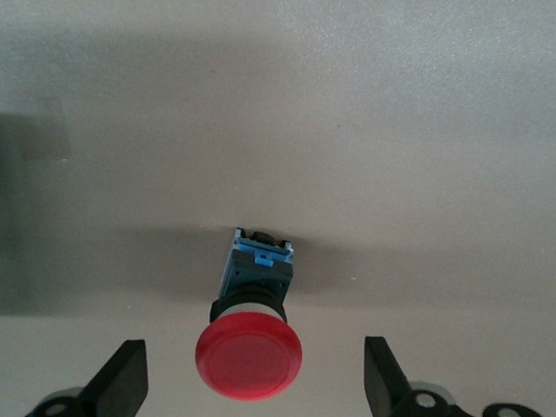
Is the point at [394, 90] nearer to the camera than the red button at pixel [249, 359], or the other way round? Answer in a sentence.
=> The red button at pixel [249, 359] is the nearer one.
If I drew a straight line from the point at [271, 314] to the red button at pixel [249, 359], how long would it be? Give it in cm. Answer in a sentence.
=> My estimate is 1.7 centimetres.
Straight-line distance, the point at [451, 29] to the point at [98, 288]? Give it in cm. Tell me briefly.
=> 21.7 centimetres or so.
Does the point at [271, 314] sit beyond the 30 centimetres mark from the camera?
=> no
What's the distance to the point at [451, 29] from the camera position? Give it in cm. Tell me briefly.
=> Roughly 17.5 centimetres.
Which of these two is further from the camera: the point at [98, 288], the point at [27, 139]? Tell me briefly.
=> The point at [98, 288], by depth.
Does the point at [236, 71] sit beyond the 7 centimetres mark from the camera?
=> yes
